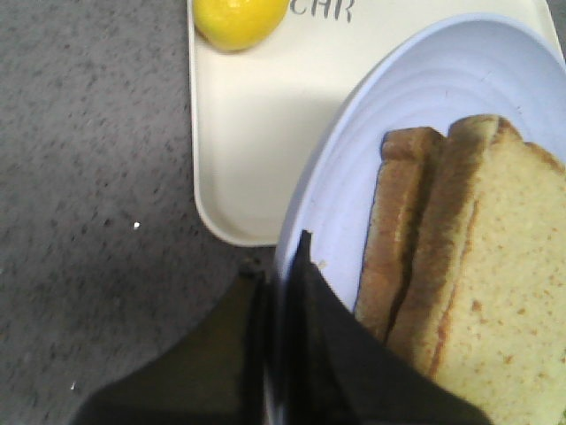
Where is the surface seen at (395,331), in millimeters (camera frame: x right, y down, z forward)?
(40, 49, 155)

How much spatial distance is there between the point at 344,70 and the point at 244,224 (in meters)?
0.159

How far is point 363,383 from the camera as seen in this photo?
0.065 metres

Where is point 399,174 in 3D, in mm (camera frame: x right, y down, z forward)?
(47, -7, 176)

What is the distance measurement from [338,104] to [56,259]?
0.223 m

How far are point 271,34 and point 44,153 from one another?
0.603 ft

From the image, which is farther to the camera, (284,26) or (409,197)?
(284,26)

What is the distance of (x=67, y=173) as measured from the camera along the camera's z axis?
25.6cm

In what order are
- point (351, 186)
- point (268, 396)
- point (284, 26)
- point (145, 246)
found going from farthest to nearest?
point (284, 26), point (145, 246), point (351, 186), point (268, 396)

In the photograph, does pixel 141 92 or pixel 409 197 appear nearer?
pixel 409 197

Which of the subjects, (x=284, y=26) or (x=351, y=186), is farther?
(x=284, y=26)

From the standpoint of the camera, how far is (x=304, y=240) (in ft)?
0.399

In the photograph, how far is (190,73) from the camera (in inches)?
11.34

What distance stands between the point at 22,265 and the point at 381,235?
0.624 feet

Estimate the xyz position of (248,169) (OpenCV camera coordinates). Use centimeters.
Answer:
(-2.4, -1.6, 29.7)

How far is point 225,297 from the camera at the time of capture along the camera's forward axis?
97mm

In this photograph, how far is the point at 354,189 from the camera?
177 millimetres

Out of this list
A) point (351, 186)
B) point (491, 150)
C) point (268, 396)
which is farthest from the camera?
point (351, 186)

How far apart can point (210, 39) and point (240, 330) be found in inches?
9.92

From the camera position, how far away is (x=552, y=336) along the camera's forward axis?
6.55 inches

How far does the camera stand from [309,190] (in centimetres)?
12.1

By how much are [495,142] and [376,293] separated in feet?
0.233

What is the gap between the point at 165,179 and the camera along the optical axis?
276mm
